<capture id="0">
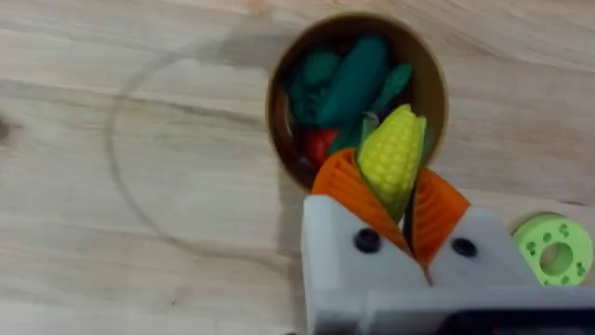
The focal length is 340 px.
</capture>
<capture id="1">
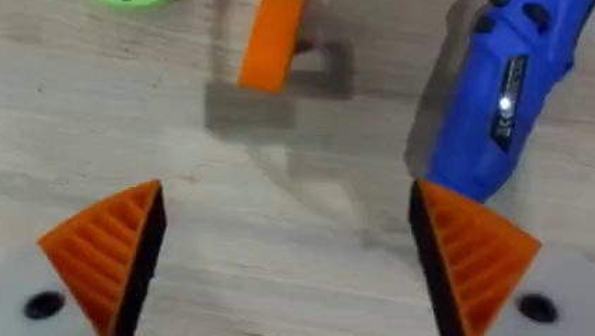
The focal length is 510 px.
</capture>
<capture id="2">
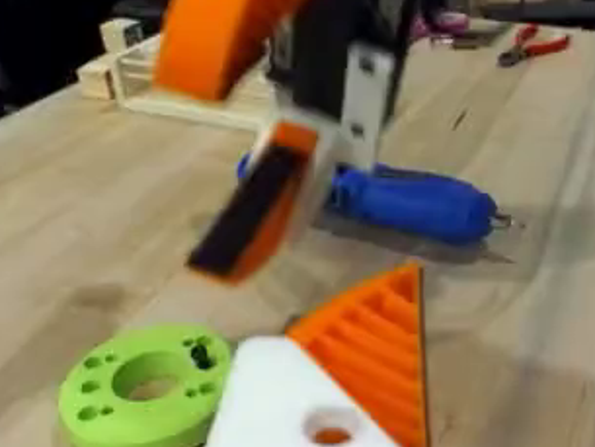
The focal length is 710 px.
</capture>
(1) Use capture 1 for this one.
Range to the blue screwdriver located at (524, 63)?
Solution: about 26.1 cm
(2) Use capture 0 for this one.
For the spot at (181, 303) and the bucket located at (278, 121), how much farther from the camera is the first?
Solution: about 5.5 cm
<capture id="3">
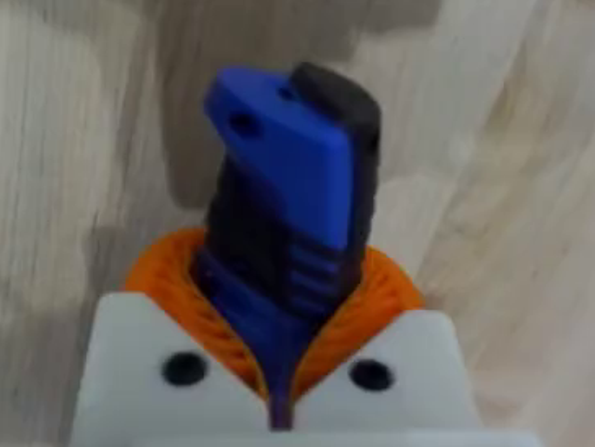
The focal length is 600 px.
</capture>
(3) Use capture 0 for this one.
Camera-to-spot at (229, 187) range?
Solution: about 35.8 cm
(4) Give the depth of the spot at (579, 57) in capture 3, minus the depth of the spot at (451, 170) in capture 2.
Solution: -35.6 cm
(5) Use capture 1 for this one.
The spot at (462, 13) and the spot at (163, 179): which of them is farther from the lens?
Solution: the spot at (163, 179)
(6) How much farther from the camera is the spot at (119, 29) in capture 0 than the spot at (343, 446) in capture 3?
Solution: 23.6 cm
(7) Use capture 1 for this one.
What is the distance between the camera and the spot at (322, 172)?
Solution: about 33.7 cm
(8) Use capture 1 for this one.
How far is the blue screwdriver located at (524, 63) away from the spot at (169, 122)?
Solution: about 20.9 cm
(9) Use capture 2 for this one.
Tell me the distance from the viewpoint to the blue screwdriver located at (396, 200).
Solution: about 49.4 cm
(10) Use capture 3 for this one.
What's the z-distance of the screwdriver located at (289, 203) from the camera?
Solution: about 16.2 cm
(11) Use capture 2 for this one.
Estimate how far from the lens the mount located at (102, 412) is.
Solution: about 37.1 cm
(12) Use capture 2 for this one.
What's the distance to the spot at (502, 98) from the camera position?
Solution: about 71.9 cm
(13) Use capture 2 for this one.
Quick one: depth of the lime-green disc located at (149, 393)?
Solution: about 40.1 cm
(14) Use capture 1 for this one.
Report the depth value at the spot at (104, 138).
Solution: about 33.6 cm
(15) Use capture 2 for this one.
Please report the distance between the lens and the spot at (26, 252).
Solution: about 54.1 cm
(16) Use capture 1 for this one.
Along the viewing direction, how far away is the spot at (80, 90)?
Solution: about 32.4 cm
